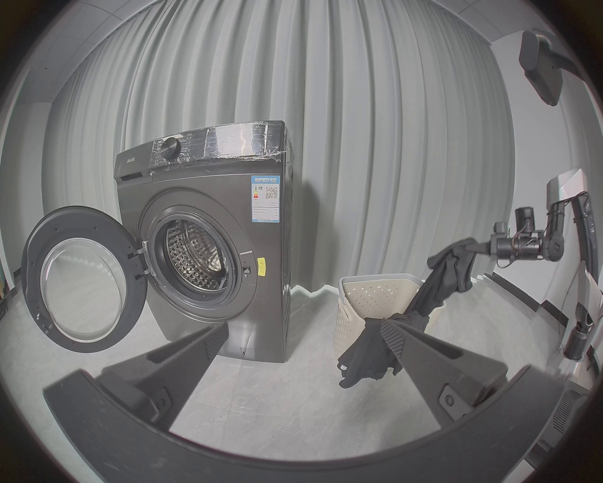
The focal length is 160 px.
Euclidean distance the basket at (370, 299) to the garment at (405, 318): 26.5 centimeters
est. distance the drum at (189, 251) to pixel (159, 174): 33.7 centimeters
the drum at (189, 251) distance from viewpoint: 58.1 centimeters
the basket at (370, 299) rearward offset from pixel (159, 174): 34.3 centimeters
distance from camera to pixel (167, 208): 38.7 centimeters
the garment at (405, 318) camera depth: 41.9 centimeters
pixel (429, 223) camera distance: 95.6 centimeters
